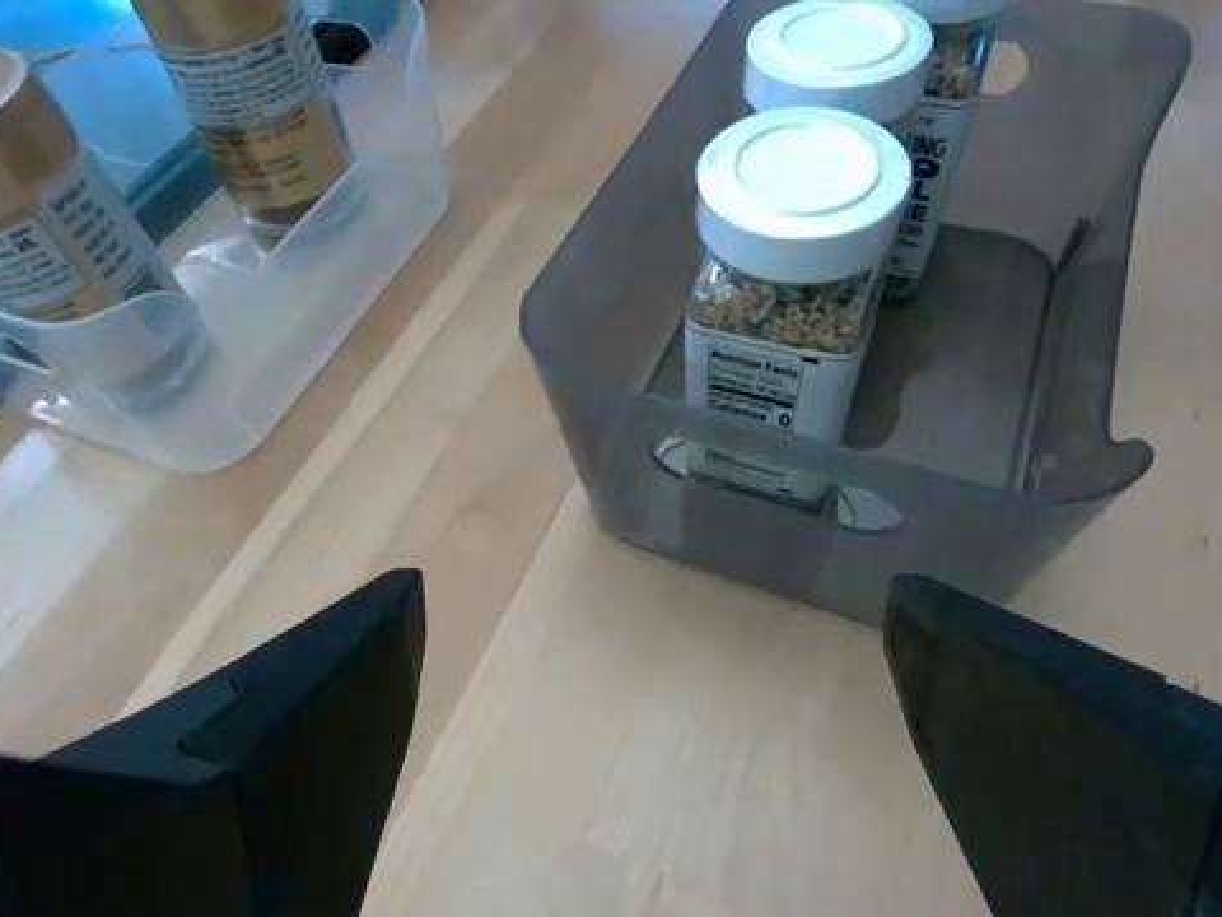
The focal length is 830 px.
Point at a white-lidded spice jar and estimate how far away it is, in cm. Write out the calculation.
Pixel: (803, 166)
Opposite edges: (703, 241), (876, 287)
Size in pixels = sqrt((876 - 703)**2 + (287 - 241)**2) = 179 px
Physical size ~ 4.1 cm
Distance = focal length * physical size / size in pixels = 830 * 4.1 / 179 = 19.0 cm
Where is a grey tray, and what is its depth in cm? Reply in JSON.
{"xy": [955, 378], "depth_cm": 27.5}
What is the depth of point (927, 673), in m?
0.09
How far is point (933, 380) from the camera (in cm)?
27.5
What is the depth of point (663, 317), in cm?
29.3
